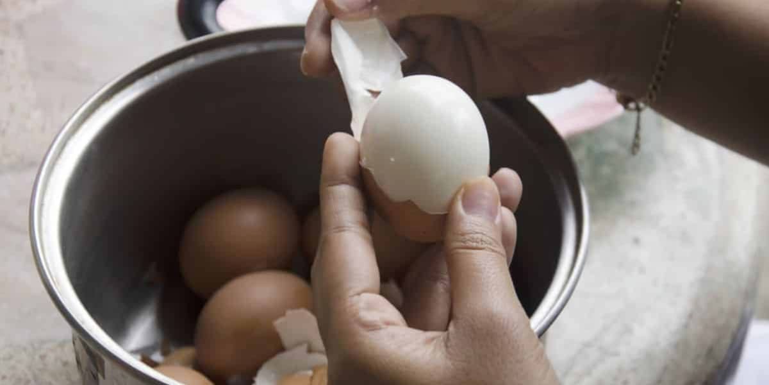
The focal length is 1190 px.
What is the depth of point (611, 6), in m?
0.44
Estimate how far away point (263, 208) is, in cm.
46.6
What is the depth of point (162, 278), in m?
0.49
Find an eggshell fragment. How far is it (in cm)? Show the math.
Location: (364, 63)
Edge pixels: (358, 137), (364, 20)
Size in pixels = sqrt((364 - 358)^2 + (137 - 20)^2) = 117 px
True size: about 3.9 cm
Distance = focal length * true size / size in pixels = 1190 * 3.9 / 117 = 39.7 cm
